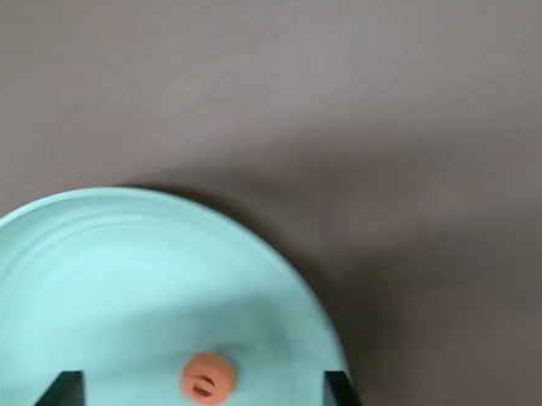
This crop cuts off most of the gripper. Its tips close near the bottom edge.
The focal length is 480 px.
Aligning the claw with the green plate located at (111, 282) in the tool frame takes 4.8 cm left and 2.1 cm up.
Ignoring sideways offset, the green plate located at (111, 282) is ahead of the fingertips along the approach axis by 6.3 cm.
